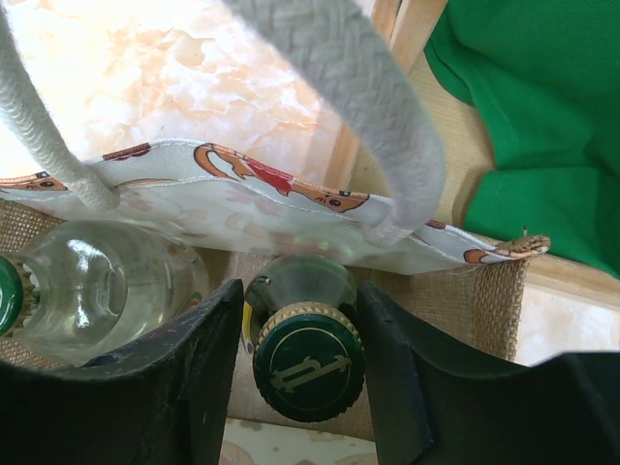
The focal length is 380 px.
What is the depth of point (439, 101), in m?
0.287
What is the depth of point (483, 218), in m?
0.255
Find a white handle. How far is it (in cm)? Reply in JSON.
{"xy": [24, 115], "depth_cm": 9.1}
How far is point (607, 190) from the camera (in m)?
0.236
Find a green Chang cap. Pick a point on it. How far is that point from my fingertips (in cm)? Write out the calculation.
Where the fingertips would meet: pixel (300, 287), depth: about 14.9 cm
Green Chang cap: pixel (308, 356), depth: about 10.6 cm
Ahead = object depth - fingertip depth = 10.6 - 14.9 = -4.3 cm
Right of the fingertips: about 0.3 cm
Down from the fingertips: about 1.3 cm
Total distance = sqrt(ahead^2 + right^2 + down^2) = sqrt((-4.3)^2 + 0.3^2 + 1.3^2) = 4.5 cm
